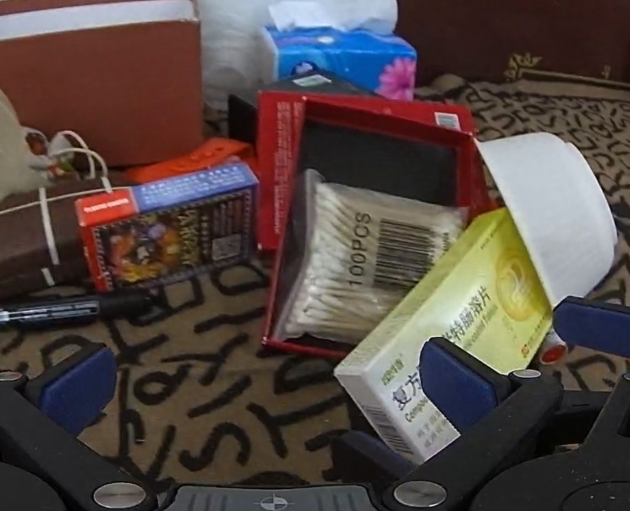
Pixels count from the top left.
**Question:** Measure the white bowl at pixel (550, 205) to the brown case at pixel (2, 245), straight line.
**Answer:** ~278 millimetres

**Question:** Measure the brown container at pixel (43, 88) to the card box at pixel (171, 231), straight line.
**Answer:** ~152 millimetres

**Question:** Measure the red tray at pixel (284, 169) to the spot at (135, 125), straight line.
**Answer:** ~129 millimetres

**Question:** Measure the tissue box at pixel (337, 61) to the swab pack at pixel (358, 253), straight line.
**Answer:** ~254 millimetres

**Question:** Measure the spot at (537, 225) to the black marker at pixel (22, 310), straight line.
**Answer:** ~255 millimetres

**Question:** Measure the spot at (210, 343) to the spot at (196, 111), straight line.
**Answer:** ~175 millimetres

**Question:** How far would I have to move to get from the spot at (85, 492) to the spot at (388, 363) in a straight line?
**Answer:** ~138 millimetres

